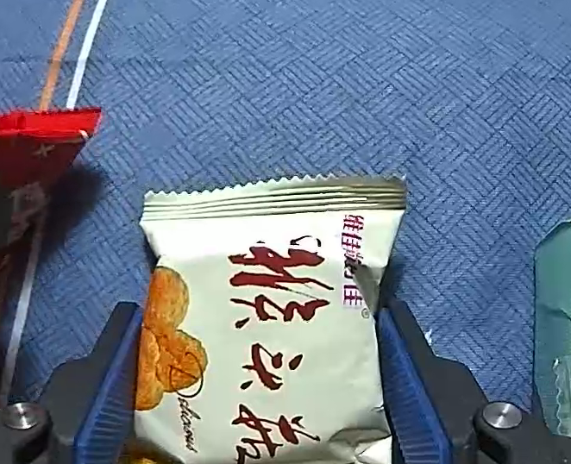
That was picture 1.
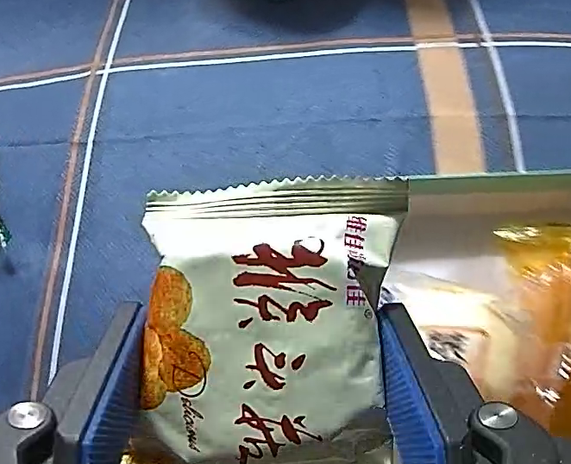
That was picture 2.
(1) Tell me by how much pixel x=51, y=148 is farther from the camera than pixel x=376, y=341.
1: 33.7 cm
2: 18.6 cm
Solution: 2: 18.6 cm
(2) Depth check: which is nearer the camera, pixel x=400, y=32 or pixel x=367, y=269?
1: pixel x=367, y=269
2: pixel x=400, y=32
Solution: 1: pixel x=367, y=269
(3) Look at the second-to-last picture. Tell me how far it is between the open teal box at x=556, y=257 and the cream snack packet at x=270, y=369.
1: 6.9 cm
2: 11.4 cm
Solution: 1: 6.9 cm
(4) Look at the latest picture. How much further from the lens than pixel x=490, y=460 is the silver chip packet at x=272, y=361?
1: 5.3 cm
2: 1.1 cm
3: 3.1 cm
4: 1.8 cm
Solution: 3: 3.1 cm
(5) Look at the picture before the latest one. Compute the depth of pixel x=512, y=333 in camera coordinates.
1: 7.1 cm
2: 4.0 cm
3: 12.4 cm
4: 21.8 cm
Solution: 3: 12.4 cm
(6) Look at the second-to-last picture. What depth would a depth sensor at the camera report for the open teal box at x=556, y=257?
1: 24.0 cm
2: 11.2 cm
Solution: 2: 11.2 cm
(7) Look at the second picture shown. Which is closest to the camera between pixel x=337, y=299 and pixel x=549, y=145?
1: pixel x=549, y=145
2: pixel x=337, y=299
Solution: 2: pixel x=337, y=299
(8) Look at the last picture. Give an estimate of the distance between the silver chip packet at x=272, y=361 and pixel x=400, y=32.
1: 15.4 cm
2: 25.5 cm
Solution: 2: 25.5 cm
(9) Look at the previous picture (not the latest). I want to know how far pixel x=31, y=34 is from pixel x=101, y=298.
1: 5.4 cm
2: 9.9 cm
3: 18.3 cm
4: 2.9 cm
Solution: 2: 9.9 cm
